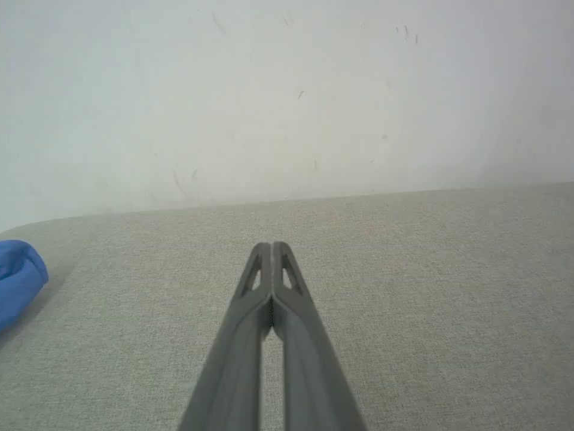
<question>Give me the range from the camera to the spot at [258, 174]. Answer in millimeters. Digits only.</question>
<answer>577</answer>
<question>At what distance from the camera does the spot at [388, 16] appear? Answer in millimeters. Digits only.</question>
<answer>436</answer>
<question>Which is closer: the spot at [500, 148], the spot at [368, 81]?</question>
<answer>spot at [368, 81]</answer>
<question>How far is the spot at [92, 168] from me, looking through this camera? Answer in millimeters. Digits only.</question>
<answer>545</answer>
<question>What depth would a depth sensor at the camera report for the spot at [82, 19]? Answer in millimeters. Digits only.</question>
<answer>408</answer>
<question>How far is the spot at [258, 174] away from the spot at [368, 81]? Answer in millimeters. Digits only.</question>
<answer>256</answer>
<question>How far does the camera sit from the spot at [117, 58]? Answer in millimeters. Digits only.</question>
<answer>442</answer>
